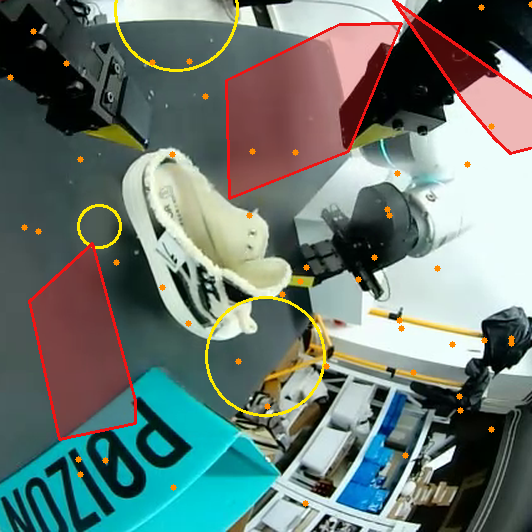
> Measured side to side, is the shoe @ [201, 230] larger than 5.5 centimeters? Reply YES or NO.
YES
